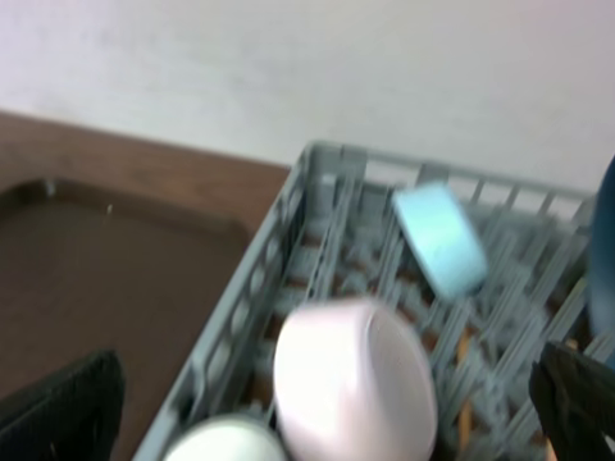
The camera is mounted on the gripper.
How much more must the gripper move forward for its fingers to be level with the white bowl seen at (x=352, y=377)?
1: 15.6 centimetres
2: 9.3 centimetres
2
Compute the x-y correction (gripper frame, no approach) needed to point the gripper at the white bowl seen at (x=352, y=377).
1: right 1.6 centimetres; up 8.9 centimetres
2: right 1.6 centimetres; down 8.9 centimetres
2
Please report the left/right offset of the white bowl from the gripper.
Right 1.6 centimetres
